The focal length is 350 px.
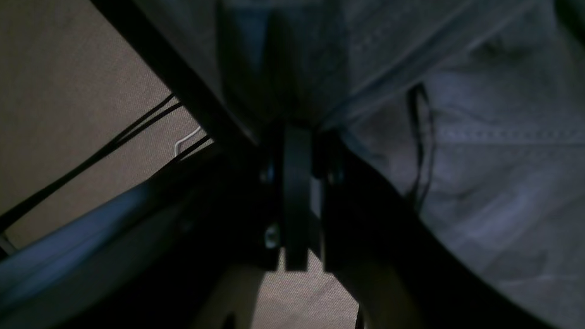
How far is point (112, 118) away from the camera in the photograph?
3.521ft

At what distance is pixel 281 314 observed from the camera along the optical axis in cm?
120.0

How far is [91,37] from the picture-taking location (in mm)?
994

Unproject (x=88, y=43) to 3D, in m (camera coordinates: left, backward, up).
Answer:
(0.571, -1.006, 0.337)

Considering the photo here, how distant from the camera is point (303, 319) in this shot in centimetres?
117.8

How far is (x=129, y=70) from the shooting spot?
996 millimetres

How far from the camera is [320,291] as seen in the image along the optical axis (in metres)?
1.114

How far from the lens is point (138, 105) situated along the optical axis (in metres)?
1.028

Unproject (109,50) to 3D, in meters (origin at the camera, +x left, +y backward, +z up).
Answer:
(0.504, -0.992, 0.314)

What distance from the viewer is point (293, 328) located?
47.42 inches

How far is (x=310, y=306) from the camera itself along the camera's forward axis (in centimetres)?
114.8
